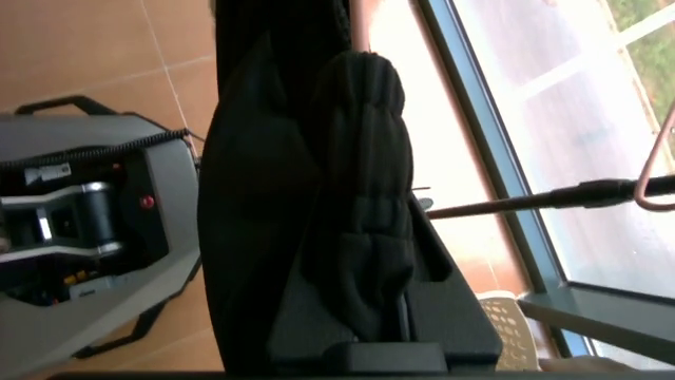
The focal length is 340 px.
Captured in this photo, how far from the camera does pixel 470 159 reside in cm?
125.0

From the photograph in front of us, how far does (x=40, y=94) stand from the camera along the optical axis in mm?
1005

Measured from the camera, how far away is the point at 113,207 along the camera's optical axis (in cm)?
81.9

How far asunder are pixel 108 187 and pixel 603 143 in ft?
4.300

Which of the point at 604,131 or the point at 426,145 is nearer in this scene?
the point at 604,131

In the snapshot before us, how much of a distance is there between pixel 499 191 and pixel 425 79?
49.7cm

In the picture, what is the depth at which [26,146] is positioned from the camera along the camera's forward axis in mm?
767

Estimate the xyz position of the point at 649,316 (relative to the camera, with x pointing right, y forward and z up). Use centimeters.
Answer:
(79.9, 84.3, -31.9)

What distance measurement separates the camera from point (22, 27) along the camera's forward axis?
1012mm

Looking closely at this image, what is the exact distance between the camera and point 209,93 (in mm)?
1098

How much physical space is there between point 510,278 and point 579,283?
21.3cm

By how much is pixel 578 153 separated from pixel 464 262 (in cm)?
50.1

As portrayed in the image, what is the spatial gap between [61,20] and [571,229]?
1.772 m

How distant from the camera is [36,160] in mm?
768

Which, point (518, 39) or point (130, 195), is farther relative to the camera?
point (518, 39)

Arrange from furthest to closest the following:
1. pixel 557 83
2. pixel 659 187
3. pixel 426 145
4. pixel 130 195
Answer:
pixel 426 145 → pixel 557 83 → pixel 130 195 → pixel 659 187

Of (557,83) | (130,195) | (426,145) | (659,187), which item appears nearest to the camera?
(659,187)

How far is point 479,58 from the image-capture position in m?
1.239

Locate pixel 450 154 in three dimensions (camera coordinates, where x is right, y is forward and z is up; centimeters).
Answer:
(42.8, 123.7, 13.1)

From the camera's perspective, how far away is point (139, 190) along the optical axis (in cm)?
80.7

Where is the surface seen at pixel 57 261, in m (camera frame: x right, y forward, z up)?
(-0.640, 0.775, -0.164)

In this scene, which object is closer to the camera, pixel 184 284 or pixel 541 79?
pixel 184 284

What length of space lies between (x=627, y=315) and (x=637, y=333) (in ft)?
0.285
